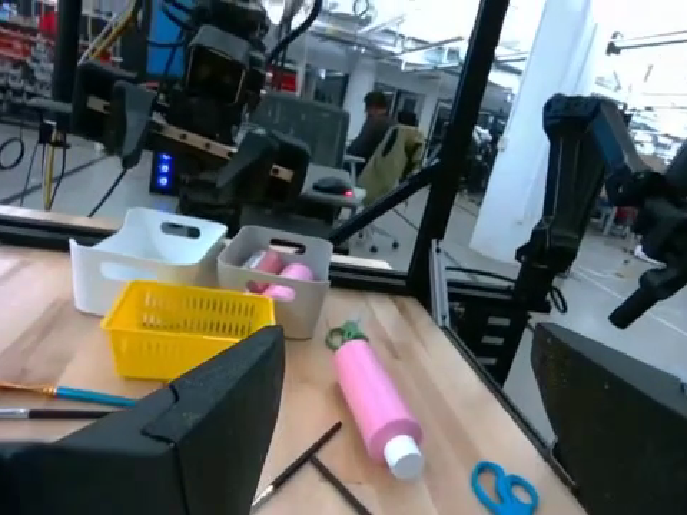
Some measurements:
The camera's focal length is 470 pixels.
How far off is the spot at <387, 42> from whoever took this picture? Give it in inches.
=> That's 177.9 in.
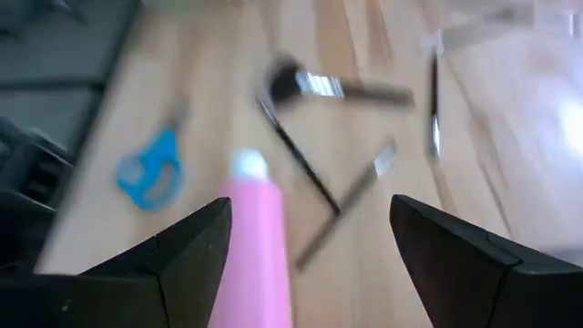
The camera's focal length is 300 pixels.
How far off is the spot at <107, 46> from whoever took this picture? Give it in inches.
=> That's 14.6 in.
